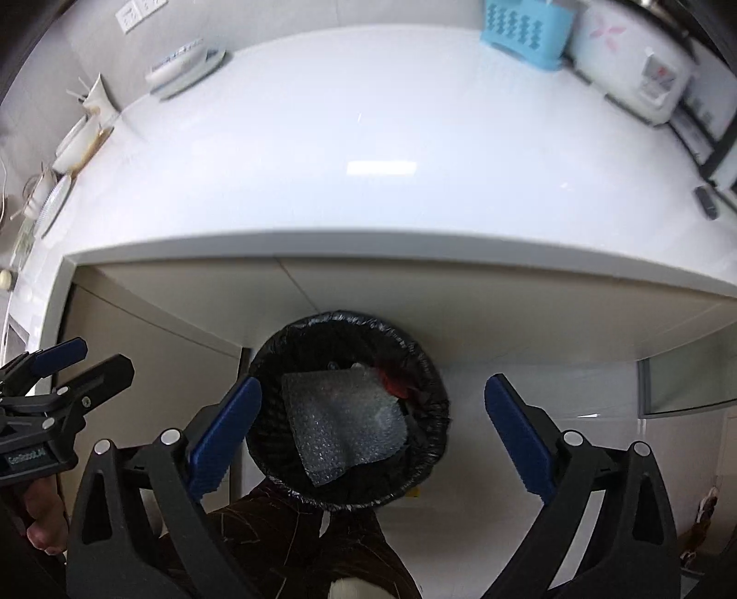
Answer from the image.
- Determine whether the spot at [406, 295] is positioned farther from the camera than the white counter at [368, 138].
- yes
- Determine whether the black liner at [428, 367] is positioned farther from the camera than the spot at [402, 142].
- yes
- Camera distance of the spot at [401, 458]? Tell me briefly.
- The distance between the lens and the spot at [401, 458] is 37.6 cm.
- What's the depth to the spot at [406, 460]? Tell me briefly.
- Measured from the camera, the spot at [406, 460] is 35.7 cm away.
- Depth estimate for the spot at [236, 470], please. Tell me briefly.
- Looking through the camera, the spot at [236, 470] is about 85.7 cm away.
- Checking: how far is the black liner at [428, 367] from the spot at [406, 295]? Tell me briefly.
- The distance separating the black liner at [428, 367] and the spot at [406, 295] is roughly 10.0 cm.
